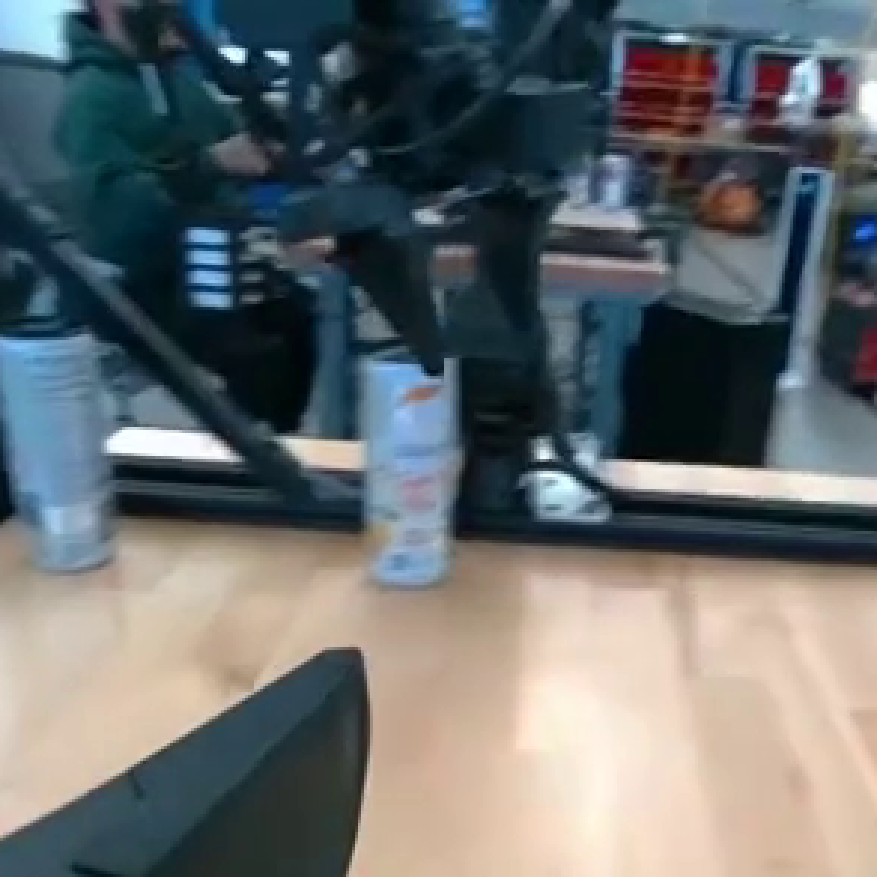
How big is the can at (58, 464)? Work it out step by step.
Real size ≈ 15.8 cm
Endpoints: (42, 322), (71, 570)
Size in pixels = √((71 − 42)² + (570 − 322)²) = 250 px
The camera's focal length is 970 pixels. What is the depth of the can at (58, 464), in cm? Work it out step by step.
Depth = focal length × real size ÷ size in pixels = 970 × 15.8 ÷ 250 = 61.3 cm
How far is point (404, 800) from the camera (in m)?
0.459
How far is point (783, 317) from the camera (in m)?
2.971
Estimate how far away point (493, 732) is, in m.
0.513
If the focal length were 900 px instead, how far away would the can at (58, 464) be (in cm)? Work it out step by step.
Depth = focal length × real size ÷ size in pixels = 900 × 15.8 ÷ 250 = 56.9 cm
